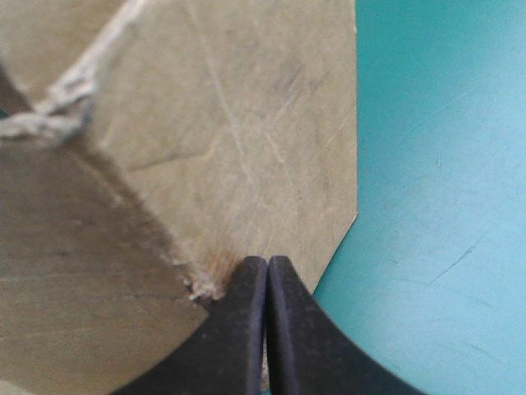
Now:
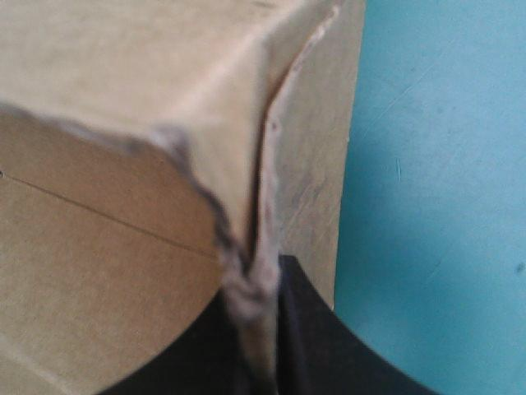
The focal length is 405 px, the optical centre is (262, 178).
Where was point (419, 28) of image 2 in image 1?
[470, 62]
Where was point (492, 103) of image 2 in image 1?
out of view
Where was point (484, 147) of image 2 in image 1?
[524, 160]
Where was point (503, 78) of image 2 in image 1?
out of view
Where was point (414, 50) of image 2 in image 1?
[464, 77]
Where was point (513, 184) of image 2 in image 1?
out of view
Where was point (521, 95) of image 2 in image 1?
out of view
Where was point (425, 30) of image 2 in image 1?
[475, 64]
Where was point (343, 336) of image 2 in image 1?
on the gripper
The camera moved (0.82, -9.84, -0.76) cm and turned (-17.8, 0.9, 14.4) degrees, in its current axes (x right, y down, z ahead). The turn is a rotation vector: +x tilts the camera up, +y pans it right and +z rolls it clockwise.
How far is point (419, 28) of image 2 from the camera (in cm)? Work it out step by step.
In image 1: (470, 62)
Lens distortion: small
With the camera's turn undone = (470, 62) rotated by (17.8, -0.9, -14.4) degrees = (440, -150)
Disparity in y = -150 - 28 = -178 px
Pixels from centre = -150 - 178 = -328 px
Depth = (focal length * move down - pixels from centre * move ahead) / disparity = (405 * (-9.84) - (-328) * (-0.76)) / (-178) = (-3985.2 - 249.28) / (-178) = -4234.48 / (-178) = 23.8 cm
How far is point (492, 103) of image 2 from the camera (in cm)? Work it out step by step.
In image 1: out of view, so can't triangulate
Depth by eye ≈ 22.2 cm
